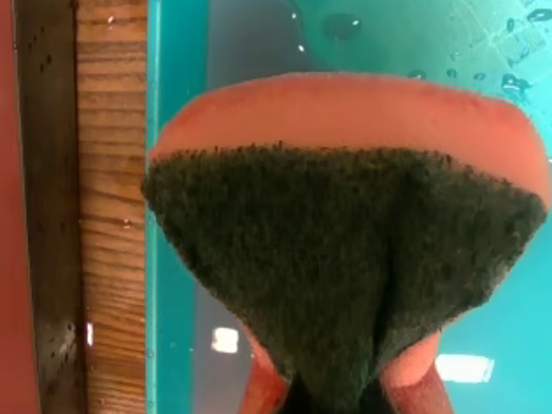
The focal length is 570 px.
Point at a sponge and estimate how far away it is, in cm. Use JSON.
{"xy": [351, 193], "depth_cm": 7.3}
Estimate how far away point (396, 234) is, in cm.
7.5
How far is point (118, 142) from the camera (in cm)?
19.2
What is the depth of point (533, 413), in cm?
21.4
